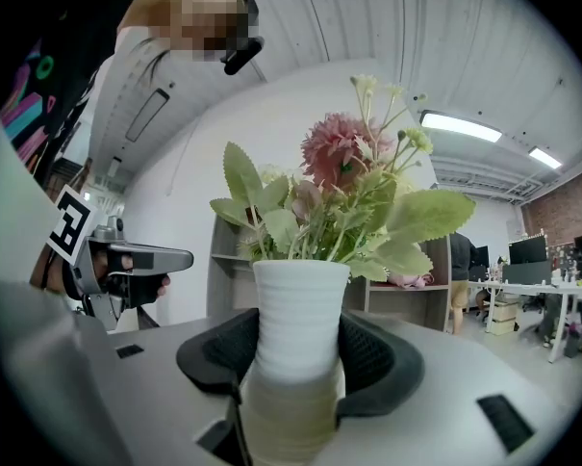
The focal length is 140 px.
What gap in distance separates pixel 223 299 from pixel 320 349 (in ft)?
2.353

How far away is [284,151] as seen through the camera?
0.788 meters

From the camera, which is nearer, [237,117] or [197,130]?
[237,117]

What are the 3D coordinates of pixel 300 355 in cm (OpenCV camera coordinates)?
(0.5, 7.4, 7.2)

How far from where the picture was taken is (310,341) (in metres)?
0.075

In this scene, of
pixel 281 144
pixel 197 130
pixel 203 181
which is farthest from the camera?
pixel 197 130

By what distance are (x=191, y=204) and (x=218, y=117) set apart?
0.941m

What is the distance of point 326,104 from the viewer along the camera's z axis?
766 mm

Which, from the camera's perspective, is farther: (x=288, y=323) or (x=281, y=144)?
(x=281, y=144)

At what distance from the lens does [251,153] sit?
34.50 inches

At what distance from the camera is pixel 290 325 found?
7.7 cm

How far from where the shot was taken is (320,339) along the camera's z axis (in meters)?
0.077

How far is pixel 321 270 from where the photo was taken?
77mm

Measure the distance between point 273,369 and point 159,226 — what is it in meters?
1.720

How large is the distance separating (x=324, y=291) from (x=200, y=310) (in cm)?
101.0

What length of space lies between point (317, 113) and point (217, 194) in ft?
2.776

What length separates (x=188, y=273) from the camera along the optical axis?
34.45 inches

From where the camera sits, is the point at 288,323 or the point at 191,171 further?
the point at 191,171

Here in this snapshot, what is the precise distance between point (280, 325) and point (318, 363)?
0.117 feet

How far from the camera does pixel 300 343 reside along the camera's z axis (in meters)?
0.074

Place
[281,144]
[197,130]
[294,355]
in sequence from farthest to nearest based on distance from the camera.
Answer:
[197,130] > [281,144] > [294,355]

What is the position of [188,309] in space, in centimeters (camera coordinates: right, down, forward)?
(-70.4, 51.8, 80.8)

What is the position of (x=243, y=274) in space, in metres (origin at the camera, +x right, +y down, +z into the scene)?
(-0.246, 0.217, 0.724)
